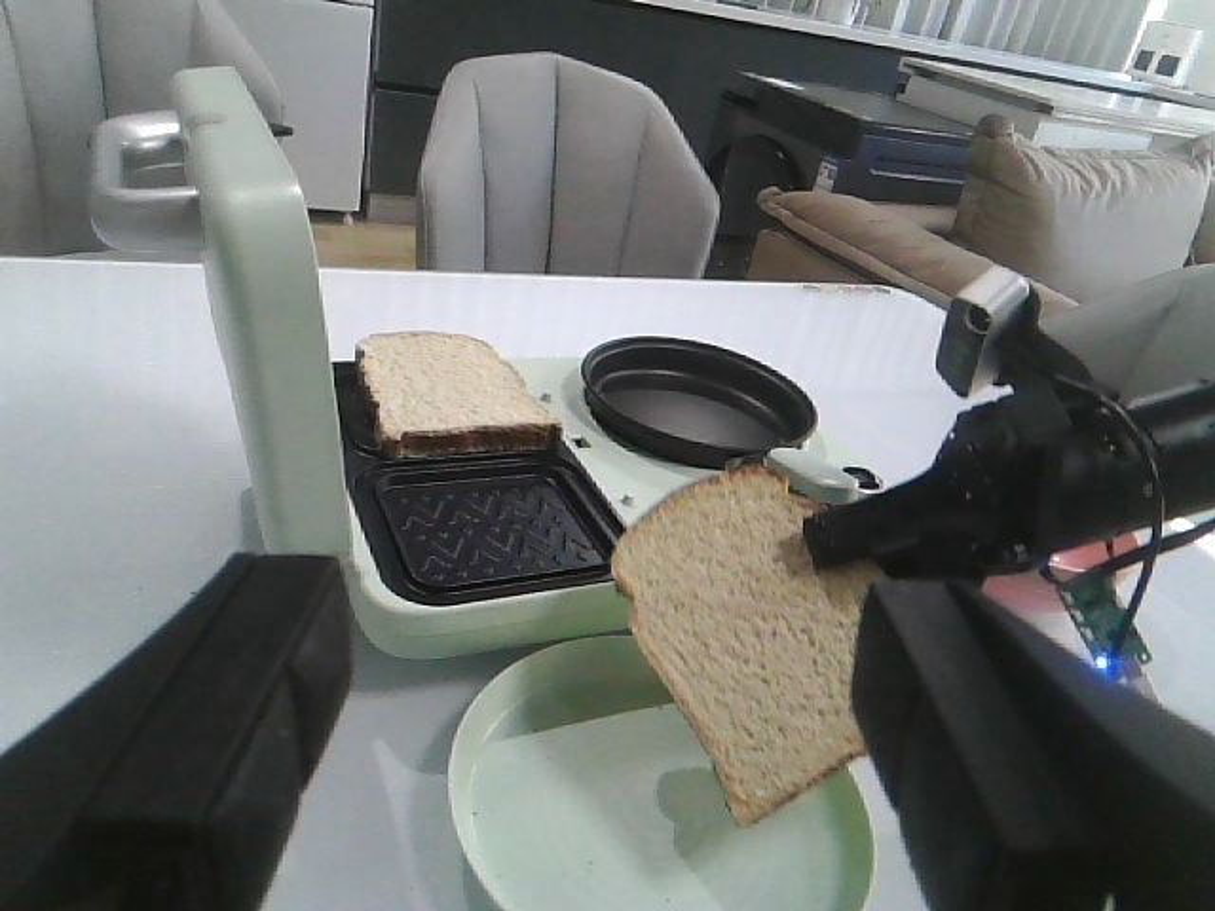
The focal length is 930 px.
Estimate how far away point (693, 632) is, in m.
0.38
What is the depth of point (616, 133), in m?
1.47
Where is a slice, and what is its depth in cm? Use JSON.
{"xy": [745, 631], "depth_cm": 38.0}
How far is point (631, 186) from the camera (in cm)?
148.3
